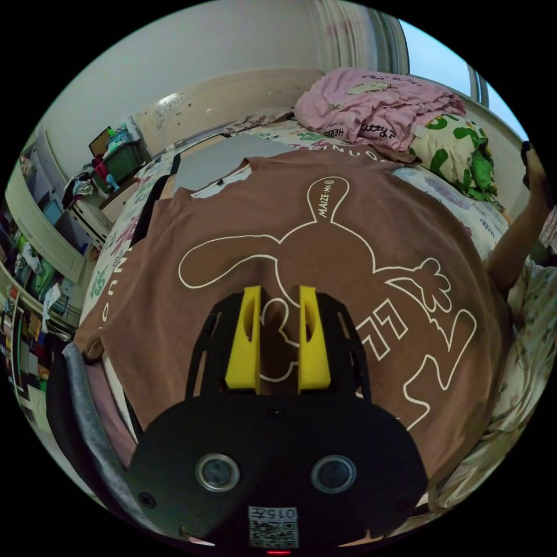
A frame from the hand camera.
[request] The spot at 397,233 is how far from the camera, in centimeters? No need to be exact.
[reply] 21 cm
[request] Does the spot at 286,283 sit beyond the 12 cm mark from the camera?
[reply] Yes
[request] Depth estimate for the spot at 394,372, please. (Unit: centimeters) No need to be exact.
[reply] 13 cm
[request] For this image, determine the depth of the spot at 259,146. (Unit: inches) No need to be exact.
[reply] 21 in
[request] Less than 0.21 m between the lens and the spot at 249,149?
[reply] No
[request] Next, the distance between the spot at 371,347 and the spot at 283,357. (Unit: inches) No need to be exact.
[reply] 4 in
